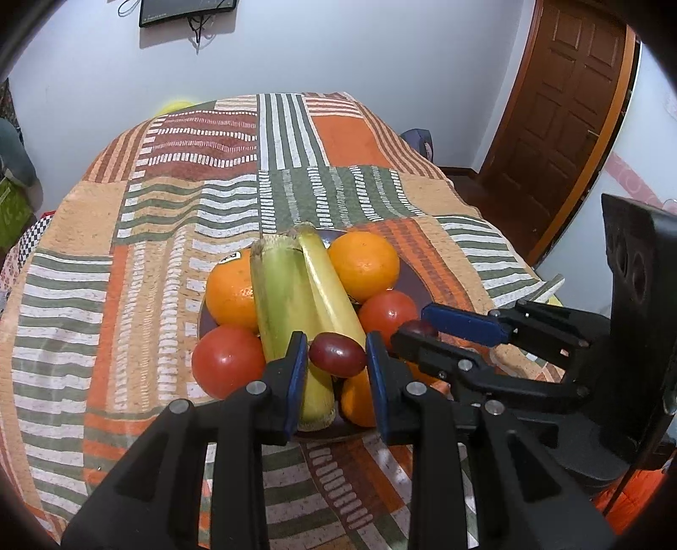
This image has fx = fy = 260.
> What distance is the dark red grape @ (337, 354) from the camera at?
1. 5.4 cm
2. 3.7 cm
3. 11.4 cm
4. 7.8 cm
3
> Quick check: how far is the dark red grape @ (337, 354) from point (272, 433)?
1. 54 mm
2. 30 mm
1
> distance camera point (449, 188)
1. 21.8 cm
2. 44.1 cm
2
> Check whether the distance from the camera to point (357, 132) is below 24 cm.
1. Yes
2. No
2
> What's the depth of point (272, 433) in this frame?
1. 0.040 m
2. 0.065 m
2
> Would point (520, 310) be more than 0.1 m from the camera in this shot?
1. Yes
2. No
1
